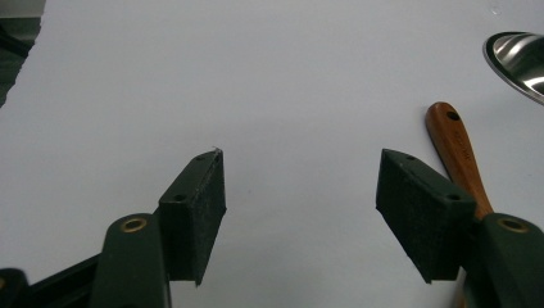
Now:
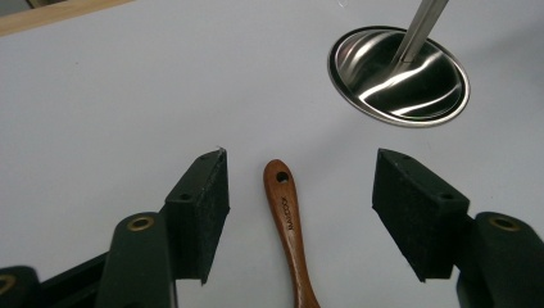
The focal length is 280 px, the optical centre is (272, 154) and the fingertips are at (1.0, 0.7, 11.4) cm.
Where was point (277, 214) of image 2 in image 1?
[449, 144]
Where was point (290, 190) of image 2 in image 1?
[461, 127]
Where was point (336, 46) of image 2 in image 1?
[493, 39]
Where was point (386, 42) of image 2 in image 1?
out of view
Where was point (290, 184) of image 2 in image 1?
[460, 123]
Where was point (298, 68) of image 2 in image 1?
[453, 47]
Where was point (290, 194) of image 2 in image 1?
[462, 130]
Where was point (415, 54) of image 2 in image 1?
out of view
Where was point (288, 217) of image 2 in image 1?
[462, 148]
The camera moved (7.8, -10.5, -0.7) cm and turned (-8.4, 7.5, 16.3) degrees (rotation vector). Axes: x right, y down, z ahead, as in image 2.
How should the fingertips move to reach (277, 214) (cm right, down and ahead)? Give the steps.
Same point in image 1: (449, 144)
Lens distortion: small
With the camera's turn undone = (449, 144) rotated by (8.4, -7.5, -16.3) degrees = (391, 62)
Shift in y = 62 - 214 = -152 px
Pixels from centre = 62 - 154 = -92 px
Depth = (focal length · move down - pixels from centre · move ahead) / shift = (280 · (-10.5) - (-92) · (-0.7)) / (-152) = (-2940 - 64.4) / (-152) = -3004.4 / (-152) = 19.8 cm
Right of the camera = (x - centre x) · depth / focal length = (277 - 272) · 19.8 / 280 = 0.4 cm
Down from the camera = (y - centre y) · depth / focal length = (214 - 154) · 19.8 / 280 = 4.2 cm
Offset = (right, down, depth) - fingertips = (0.4, 4.2, 19.8) - (1.0, 0.7, 11.4) = (-0.6, 3.5, 8.4) cm
Between the fingers? no
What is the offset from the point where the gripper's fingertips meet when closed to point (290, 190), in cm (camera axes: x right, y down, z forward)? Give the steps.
Same point in image 1: (461, 127)
Lens distortion: small
With the camera's turn undone = (461, 127) rotated by (8.4, -7.5, -16.3) degrees = (398, 43)
Shift in y = 43 - 190 = -147 px
Pixels from centre = 43 - 154 = -111 px
Depth = (focal length · move down - pixels from centre · move ahead) / shift = (280 · (-10.5) - (-111) · (-0.7)) / (-147) = (-2940 - 77.7) / (-147) = -3017.7 / (-147) = 20.5 cm
Right of the camera = (x - centre x) · depth / focal length = (290 - 272) · 20.5 / 280 = 1.3 cm
Down from the camera = (y - centre y) · depth / focal length = (190 - 154) · 20.5 / 280 = 2.6 cm
Offset = (right, down, depth) - fingertips = (1.3, 2.6, 20.5) - (1.0, 0.7, 11.4) = (0.3, 1.9, 9.1) cm
Between the fingers? no
